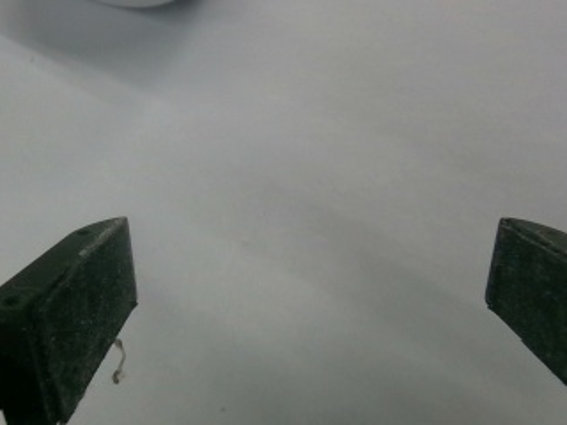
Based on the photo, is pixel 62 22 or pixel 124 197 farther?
pixel 62 22

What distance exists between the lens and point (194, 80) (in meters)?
0.17

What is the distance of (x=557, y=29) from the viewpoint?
0.15 metres

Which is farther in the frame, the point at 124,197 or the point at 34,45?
the point at 34,45

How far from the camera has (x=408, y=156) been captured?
5.73 inches

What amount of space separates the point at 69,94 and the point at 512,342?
0.669 feet

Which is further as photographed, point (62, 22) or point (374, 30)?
point (62, 22)

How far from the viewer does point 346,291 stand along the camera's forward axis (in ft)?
0.45

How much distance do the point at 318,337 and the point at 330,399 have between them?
20 mm

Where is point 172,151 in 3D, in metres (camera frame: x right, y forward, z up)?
(-0.046, 0.160, 0.025)

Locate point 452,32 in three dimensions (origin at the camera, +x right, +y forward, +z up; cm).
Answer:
(6.8, 15.5, 7.3)

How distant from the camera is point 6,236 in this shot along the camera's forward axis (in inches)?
6.31

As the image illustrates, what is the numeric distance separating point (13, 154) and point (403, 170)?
168 millimetres

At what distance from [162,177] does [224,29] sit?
7.3 cm

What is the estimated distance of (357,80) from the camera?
0.512 feet

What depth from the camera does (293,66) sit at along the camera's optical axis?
16.2 cm

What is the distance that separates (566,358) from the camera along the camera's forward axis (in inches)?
2.85
